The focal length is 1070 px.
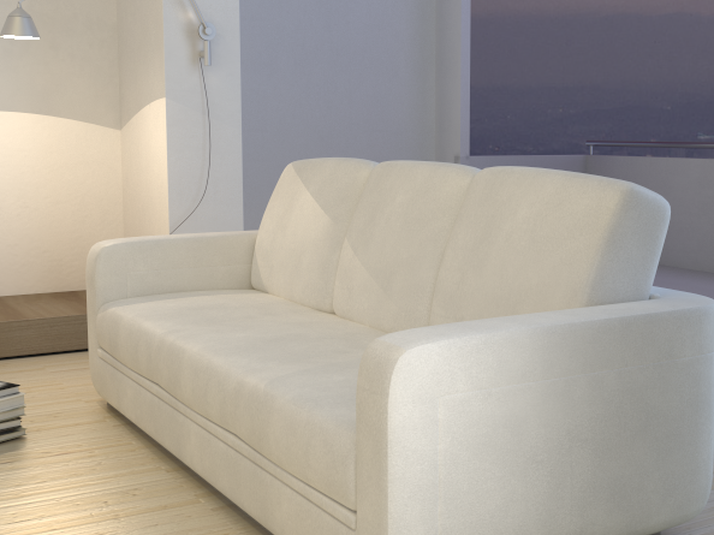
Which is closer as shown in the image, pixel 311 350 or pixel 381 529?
pixel 381 529

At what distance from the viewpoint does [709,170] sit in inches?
267

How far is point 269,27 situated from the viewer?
22.7ft

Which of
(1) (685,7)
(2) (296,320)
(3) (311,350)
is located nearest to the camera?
(3) (311,350)

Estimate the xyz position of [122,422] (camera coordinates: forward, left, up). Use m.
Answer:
(3.55, 0.76, -0.51)

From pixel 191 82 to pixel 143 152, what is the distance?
0.48 m

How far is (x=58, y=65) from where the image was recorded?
5.20 meters

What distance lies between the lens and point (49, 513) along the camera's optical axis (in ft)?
8.93

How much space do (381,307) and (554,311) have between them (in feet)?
2.97

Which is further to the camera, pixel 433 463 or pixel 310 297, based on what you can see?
pixel 310 297

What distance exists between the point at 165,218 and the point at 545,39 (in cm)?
648

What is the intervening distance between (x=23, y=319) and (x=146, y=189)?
0.86 meters

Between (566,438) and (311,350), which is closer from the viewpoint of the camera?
(566,438)

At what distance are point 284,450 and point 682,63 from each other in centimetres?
855

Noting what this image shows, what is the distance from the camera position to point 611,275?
92.2 inches

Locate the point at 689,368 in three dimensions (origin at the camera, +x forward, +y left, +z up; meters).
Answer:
(2.29, -0.73, -0.22)

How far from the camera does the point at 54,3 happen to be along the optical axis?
16.9 feet

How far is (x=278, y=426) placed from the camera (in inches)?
92.5

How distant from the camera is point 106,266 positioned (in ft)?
12.2

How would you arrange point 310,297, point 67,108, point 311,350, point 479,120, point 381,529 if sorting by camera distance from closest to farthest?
1. point 381,529
2. point 311,350
3. point 310,297
4. point 67,108
5. point 479,120

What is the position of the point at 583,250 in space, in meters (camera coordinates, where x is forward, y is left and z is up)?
(2.36, -0.51, 0.04)

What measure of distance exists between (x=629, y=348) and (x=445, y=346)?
0.46 m

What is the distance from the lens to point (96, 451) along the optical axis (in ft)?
10.6
